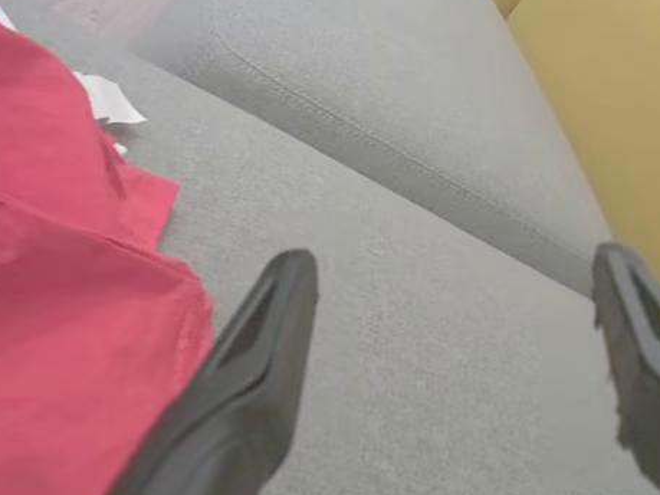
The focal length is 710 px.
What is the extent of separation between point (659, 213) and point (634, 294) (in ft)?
2.720

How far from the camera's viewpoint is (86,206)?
0.864 feet

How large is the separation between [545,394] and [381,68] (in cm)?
42.7

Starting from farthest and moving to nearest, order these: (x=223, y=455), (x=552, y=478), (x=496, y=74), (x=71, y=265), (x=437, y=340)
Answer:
(x=496, y=74) > (x=437, y=340) > (x=552, y=478) > (x=71, y=265) > (x=223, y=455)

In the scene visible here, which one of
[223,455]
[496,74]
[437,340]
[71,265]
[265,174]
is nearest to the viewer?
[223,455]

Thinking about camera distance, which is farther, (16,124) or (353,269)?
(353,269)

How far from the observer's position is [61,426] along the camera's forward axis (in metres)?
0.215

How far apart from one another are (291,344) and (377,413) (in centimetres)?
23.0

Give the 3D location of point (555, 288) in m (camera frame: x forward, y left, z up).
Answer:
(0.529, -0.175, -0.032)

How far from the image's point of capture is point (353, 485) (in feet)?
0.910

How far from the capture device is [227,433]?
0.251 ft

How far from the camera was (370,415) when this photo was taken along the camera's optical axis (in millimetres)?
308

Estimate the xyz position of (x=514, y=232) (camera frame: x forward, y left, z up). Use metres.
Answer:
(0.702, -0.189, 0.015)

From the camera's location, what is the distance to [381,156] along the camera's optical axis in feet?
2.158

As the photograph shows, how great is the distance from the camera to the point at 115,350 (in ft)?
0.789

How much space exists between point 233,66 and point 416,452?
0.420m

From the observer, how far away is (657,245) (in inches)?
31.46

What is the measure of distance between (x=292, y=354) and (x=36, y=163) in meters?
0.202

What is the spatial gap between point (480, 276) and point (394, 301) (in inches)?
4.20

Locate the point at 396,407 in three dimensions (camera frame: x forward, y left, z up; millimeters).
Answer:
(319, -30, -72)

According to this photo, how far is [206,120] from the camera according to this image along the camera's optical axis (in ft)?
1.423

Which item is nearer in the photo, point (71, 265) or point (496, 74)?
point (71, 265)

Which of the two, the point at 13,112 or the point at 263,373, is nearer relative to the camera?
the point at 263,373
